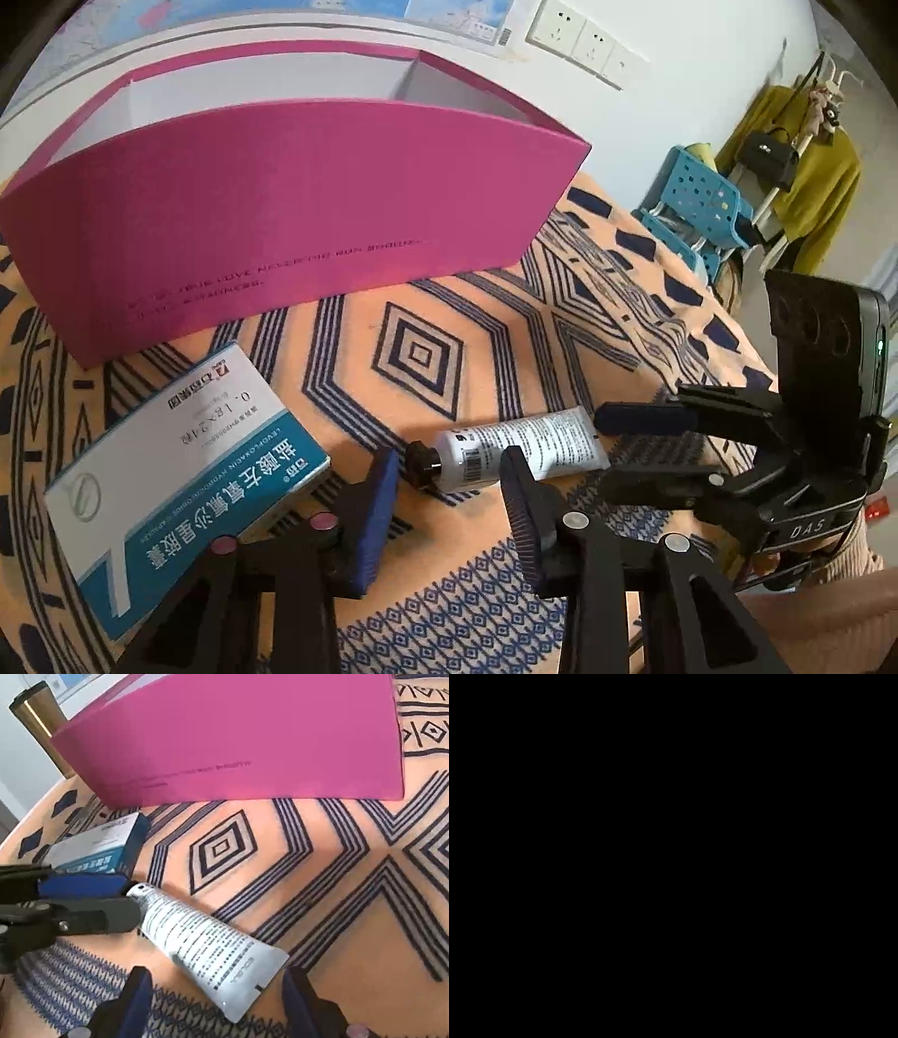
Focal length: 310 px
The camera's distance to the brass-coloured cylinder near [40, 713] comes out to 17.1 inches.
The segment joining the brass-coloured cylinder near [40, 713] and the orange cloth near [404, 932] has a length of 22.9 inches.
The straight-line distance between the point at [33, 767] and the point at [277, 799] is 41.1 inches.
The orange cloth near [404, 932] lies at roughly 4.4 inches from the camera.
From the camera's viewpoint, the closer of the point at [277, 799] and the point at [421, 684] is the point at [277, 799].
